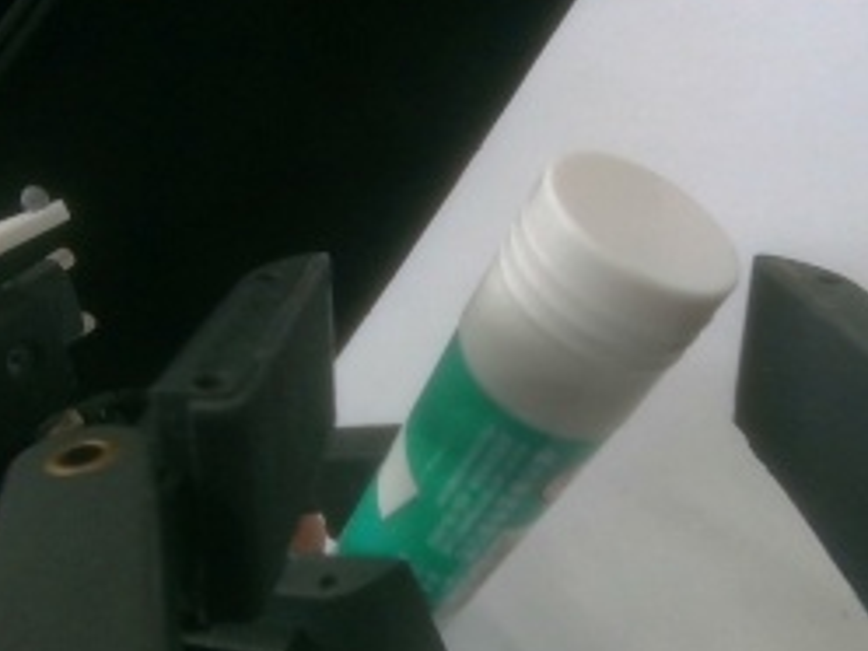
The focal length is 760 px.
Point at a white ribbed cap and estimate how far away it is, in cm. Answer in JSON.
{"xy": [610, 271], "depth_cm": 8.7}
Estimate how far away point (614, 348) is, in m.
0.091
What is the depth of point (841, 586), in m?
0.161
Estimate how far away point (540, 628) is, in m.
0.221
